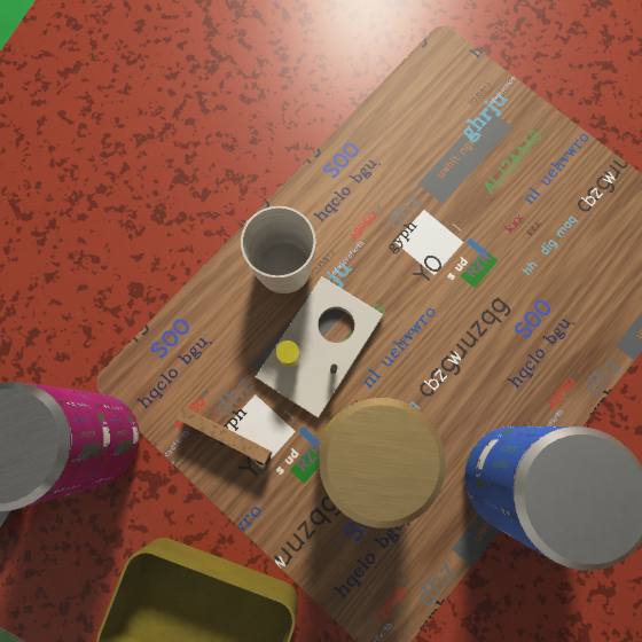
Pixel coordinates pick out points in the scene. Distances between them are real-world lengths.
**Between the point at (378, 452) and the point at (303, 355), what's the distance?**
0.14 metres

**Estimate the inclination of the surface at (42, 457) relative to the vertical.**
90°

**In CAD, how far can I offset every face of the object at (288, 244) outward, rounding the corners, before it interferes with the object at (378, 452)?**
0.09 metres

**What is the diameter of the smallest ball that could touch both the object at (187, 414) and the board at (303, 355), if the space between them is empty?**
0.04 metres

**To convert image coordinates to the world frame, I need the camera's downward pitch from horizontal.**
79°

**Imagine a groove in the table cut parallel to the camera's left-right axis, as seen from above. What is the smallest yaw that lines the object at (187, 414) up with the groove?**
26°

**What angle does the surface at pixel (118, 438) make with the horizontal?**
90°

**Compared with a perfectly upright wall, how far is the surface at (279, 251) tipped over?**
89°

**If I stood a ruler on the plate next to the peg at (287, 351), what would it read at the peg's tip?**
0.03 metres

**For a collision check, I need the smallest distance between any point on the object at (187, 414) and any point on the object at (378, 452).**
0.03 metres

